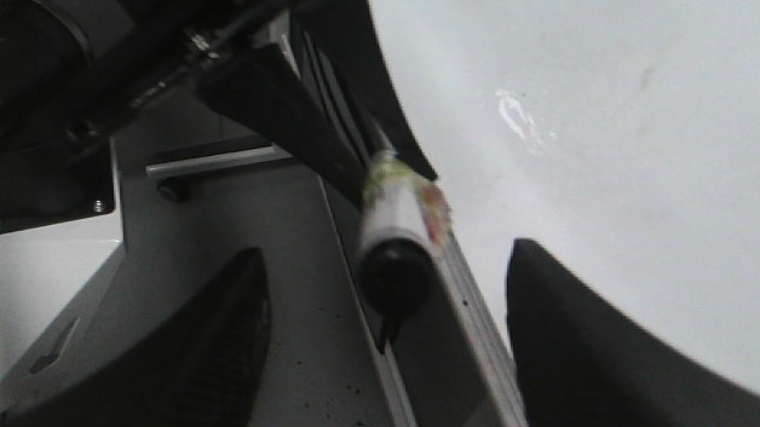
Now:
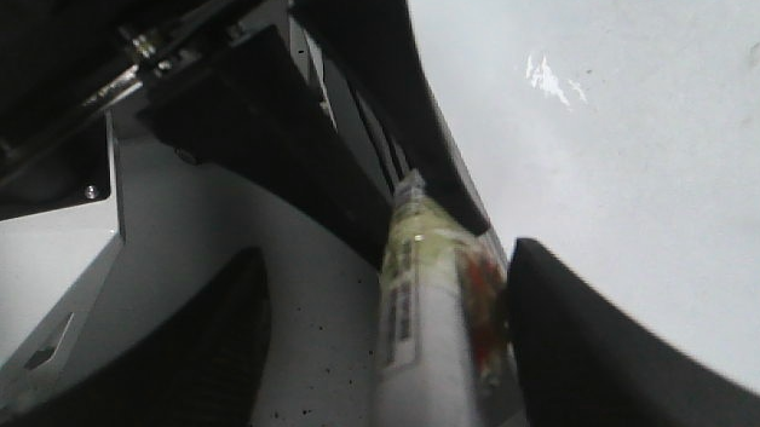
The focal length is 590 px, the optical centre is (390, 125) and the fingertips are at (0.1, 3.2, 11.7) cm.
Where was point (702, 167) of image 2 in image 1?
[610, 168]
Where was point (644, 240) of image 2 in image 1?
[569, 228]
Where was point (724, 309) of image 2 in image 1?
[631, 280]
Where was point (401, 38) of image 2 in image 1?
[368, 39]
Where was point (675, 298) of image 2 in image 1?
[594, 273]
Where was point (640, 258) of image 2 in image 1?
[566, 243]
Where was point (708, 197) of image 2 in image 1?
[616, 193]
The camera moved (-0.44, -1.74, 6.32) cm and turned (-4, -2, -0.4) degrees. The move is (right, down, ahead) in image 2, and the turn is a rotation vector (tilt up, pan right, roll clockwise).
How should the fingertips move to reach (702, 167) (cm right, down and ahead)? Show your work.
Same point in image 1: (610, 168)
Lens distortion: small
Without the rotation = (610, 168) rotated by (4, 2, 0.4) degrees = (633, 129)
Shift in x = 633 - 702 = -69 px
Pixels from centre = 633 - 390 = 243 px
Depth = (focal length * move right - pixels from centre * move ahead) / shift = (590 * (-0.44) - 243 * 6.32) / (-69) = (-259.6 - 1535.76) / (-69) = -1795.36 / (-69) = 26.0 cm
Right of the camera ~ 13.5 cm
Down from the camera ~ 1.9 cm
Offset = (right, down, depth) - fingertips = (13.5, 1.9, 26.0) - (0.1, 3.2, 11.7) = (13.4, -1.3, 14.3) cm
Between the fingers? no
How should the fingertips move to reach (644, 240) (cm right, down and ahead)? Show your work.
Same point in image 1: (569, 228)
Lens distortion: small
Without the rotation = (569, 228) rotated by (4, 2, 0.4) degrees = (589, 188)
Shift in x = 589 - 644 = -55 px
Pixels from centre = 589 - 390 = 199 px
Depth = (focal length * move right - pixels from centre * move ahead) / shift = (590 * (-0.44) - 199 * 6.32) / (-55) = (-259.6 - 1257.68) / (-55) = -1517.28 / (-55) = 27.6 cm
Right of the camera ~ 11.7 cm
Down from the camera ~ 5.3 cm
Offset = (right, down, depth) - fingertips = (11.7, 5.3, 27.6) - (0.1, 3.2, 11.7) = (11.6, 2.1, 15.9) cm
Between the fingers? no
